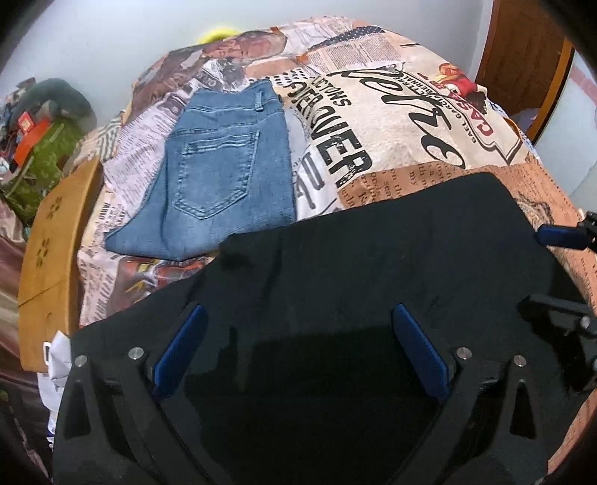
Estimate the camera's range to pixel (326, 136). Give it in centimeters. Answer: Approximately 22.3 cm.
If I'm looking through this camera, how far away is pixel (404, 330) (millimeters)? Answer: About 96 mm.
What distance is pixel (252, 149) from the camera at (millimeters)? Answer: Somewhere near 271 mm.
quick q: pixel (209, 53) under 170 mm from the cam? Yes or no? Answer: no
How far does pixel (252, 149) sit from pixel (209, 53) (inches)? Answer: That's roughly 14.5 in.
